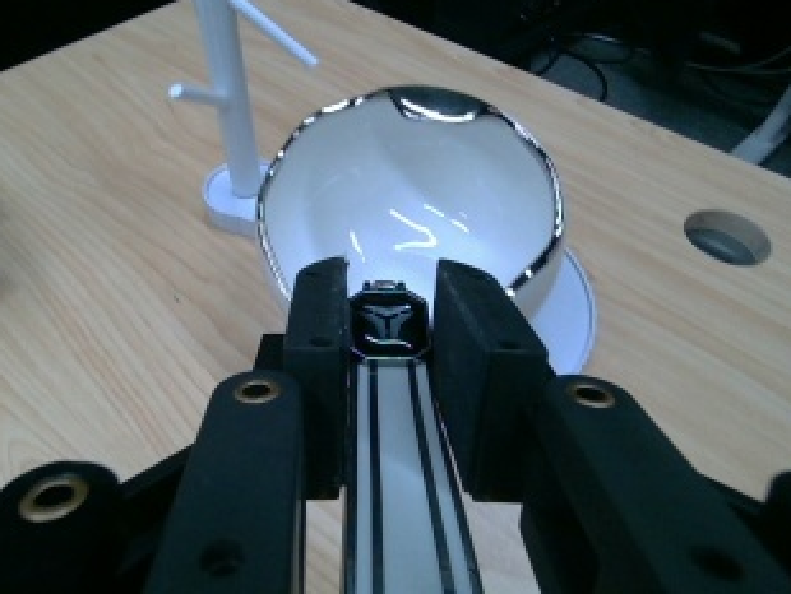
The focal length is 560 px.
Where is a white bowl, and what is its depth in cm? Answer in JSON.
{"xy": [406, 200], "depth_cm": 29.9}
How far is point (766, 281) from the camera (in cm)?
32.0
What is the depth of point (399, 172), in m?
0.292
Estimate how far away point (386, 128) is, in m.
0.268
